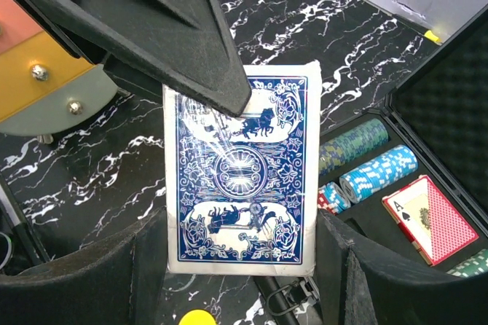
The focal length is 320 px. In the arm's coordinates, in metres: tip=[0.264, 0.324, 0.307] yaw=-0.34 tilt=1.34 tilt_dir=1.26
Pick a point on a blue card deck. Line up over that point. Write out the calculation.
Blue card deck: at (241, 160)
Where the gripper would land: (241, 215)
Error right in the image ≈ 0.004 m
Error up in the image ≈ 0.014 m
Image right, in the arm's axes = (cos(yaw), sin(yaw)) = (cos(-0.34), sin(-0.34)) = (0.943, -0.333)
Image up, in the arm's axes = (-sin(yaw), cos(yaw)) = (0.333, 0.943)
Move = error right · image right + error up · image up = 0.004 · (0.943, -0.333) + 0.014 · (0.333, 0.943) = (0.008, 0.012) m
Goal = tip + move = (0.264, 0.324) + (0.008, 0.012) = (0.272, 0.336) m
Distance to move = √(0.008² + 0.012²) = 0.014 m
Lined up already (within 0.02 m)? 0.014 < 0.02, so yes
